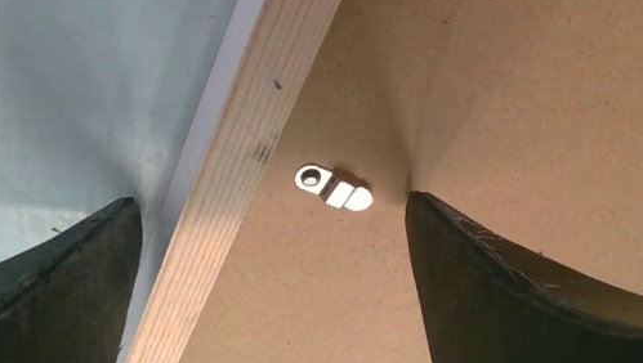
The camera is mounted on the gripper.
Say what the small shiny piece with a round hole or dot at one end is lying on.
A flat brown surface
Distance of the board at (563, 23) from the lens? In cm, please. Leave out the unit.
15.4
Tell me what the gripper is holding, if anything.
The gripper isn't holding anything; its fingers are apart.
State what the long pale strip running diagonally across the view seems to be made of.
It seems to be made of wood, with visible grain.
